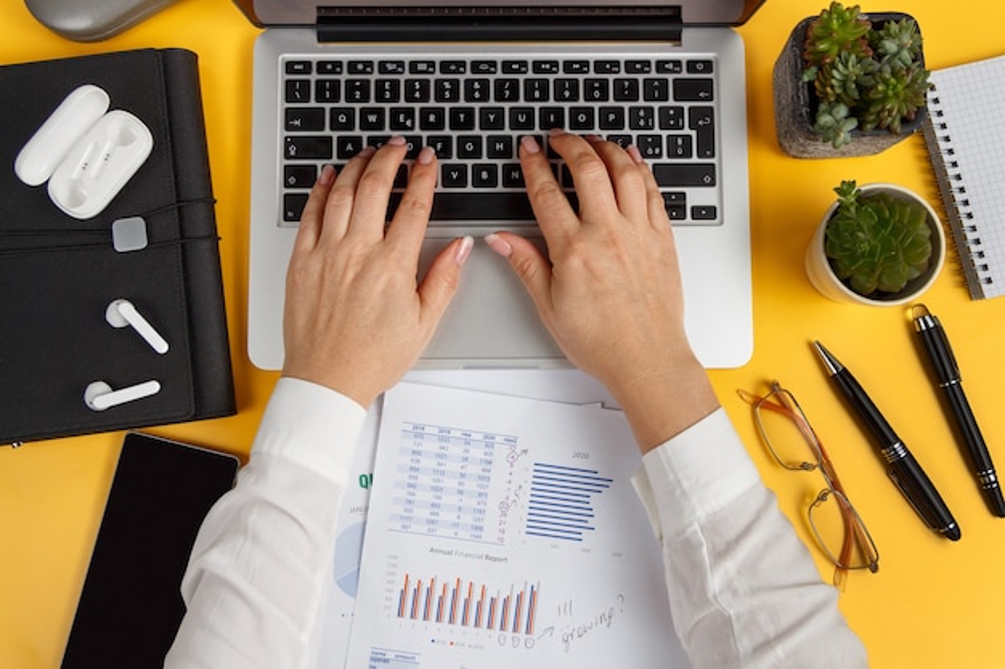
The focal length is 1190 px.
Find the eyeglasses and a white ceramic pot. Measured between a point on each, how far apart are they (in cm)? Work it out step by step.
Eyeglasses: at (832, 498), depth ≈ 74.2 cm
White ceramic pot: at (850, 295), depth ≈ 70.7 cm
Difference in the image plane ≈ 12.4 cm
Depth difference = 74.2 - 70.7 = 3.5 cm
Straight-line distance = √(difference in the image plane² + depth difference²) = √(12.4² + 3.5²) = 12.9 cm
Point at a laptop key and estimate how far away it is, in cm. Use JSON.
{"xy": [476, 206], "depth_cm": 73.3}
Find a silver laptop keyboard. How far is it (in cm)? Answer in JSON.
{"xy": [498, 122], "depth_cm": 73.6}
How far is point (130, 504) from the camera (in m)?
0.75
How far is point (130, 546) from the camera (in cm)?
74.2
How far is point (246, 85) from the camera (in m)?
0.77
